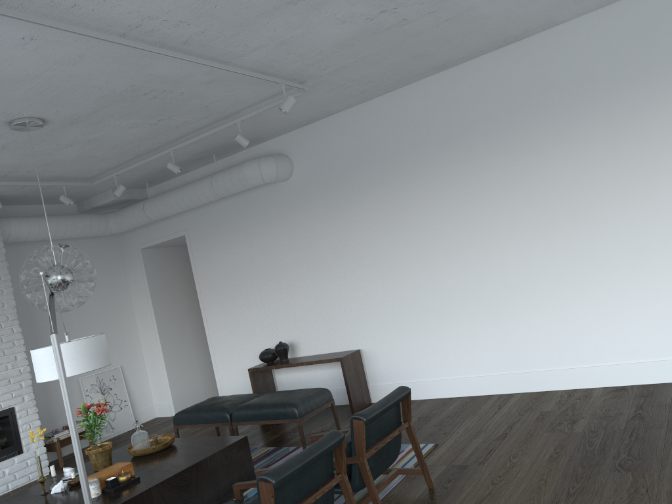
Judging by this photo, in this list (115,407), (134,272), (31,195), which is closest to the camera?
(31,195)

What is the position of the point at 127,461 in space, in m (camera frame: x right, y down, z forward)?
(-1.67, 1.68, 4.67)

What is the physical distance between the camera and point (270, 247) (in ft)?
23.3

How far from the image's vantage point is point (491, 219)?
5.62m

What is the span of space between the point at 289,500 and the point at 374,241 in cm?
380

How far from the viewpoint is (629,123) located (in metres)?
4.91

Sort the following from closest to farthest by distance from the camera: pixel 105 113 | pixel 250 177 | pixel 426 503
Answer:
pixel 426 503 → pixel 105 113 → pixel 250 177

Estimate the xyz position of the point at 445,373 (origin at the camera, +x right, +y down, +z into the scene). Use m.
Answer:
(1.13, 1.25, 6.02)

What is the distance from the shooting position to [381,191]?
20.4 ft

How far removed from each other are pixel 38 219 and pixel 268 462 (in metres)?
4.30

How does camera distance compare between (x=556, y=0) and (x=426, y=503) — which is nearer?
(x=426, y=503)

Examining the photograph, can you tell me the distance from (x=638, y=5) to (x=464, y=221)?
232 centimetres

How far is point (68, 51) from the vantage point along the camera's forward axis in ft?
11.9

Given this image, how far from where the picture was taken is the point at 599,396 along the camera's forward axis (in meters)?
4.96

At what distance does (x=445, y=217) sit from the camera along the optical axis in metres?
5.86

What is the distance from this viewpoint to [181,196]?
721 cm

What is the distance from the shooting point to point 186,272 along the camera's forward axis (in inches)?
355

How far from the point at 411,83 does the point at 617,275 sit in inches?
106

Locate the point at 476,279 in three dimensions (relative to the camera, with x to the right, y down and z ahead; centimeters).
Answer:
(138, 27, 575)

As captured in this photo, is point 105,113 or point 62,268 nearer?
point 62,268

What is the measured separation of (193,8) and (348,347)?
13.7 feet

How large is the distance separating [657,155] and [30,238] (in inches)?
267

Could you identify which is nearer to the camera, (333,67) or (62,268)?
(62,268)
